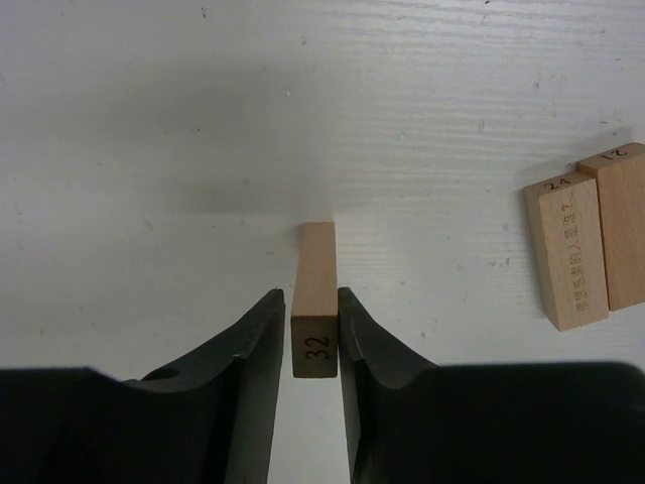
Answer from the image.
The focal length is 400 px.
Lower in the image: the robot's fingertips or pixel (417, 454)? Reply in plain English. Pixel (417, 454) is lower in the image.
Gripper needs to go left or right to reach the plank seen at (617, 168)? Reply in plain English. The plank seen at (617, 168) is positioned to the gripper's right.
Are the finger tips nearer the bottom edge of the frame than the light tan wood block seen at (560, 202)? Yes.
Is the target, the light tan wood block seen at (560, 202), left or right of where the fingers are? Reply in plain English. To grasp the light tan wood block seen at (560, 202), the jaws have to slide right.
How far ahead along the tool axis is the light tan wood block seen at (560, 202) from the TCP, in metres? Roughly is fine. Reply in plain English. Only counting the approach direction, the light tan wood block seen at (560, 202) is forward of the fingertip plane by 0.04 metres.
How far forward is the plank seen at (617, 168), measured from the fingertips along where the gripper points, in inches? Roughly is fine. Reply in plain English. Projected onto the approach axis, the distance from the fingertips to the plank seen at (617, 168) comes to 2 inches.
